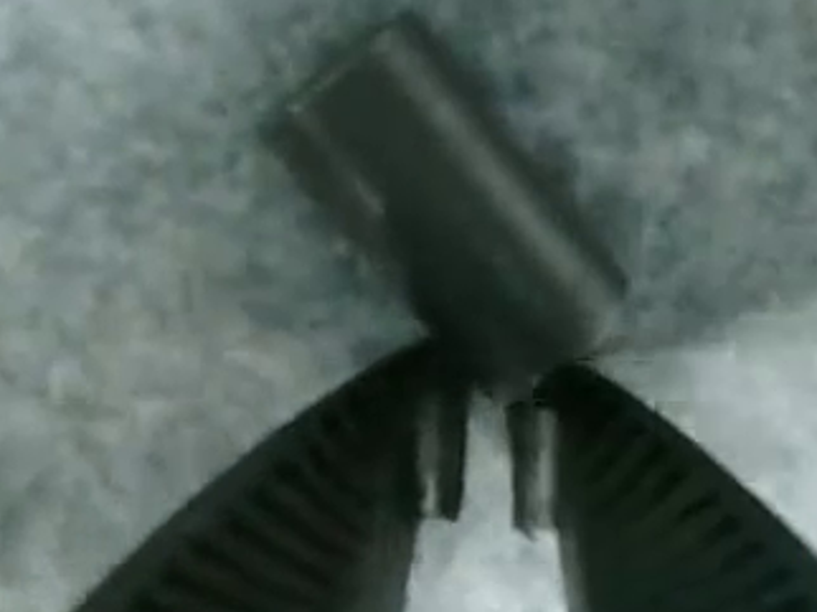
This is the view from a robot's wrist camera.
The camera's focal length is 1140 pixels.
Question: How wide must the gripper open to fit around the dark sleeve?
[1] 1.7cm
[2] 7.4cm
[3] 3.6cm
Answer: [1]

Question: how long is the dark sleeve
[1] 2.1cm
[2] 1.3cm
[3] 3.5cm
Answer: [3]

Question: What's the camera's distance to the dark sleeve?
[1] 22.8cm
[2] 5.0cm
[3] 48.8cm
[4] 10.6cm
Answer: [4]

